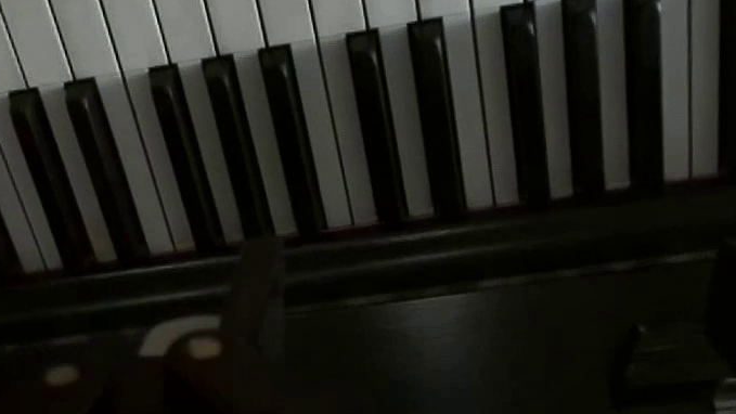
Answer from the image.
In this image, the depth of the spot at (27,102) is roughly 37 centimeters.
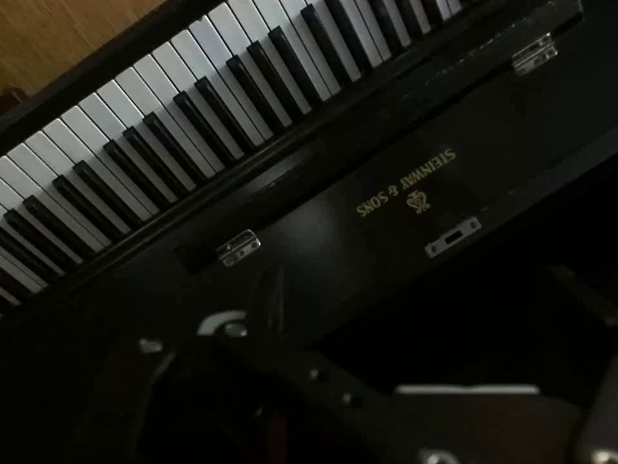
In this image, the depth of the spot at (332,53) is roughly 53 centimeters.
